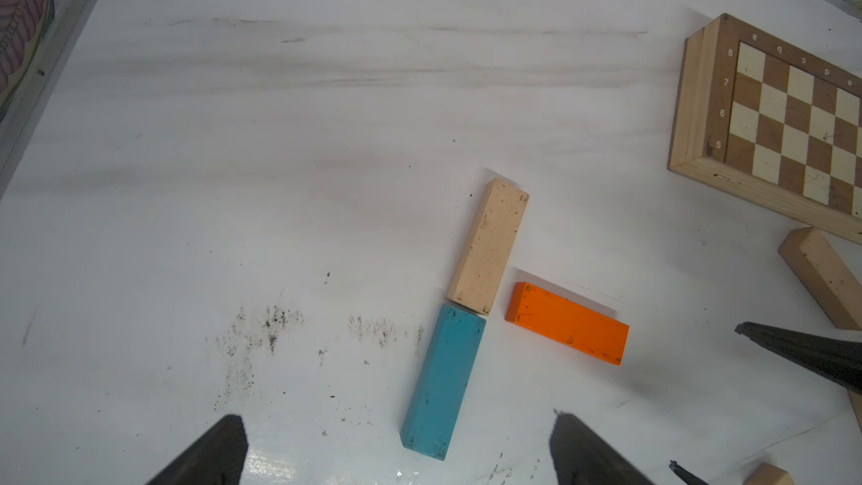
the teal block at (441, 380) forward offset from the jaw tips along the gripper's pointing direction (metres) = 0.091
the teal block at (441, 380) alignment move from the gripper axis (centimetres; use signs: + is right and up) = [2.7, -7.7]
